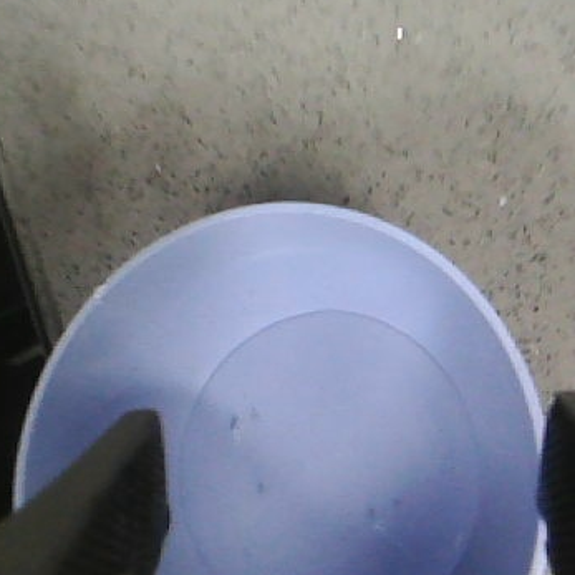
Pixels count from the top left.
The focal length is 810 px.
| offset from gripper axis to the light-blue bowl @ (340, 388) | Left 4 millimeters, down 77 millimeters. |
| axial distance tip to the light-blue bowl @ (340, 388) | 147 millimeters. |
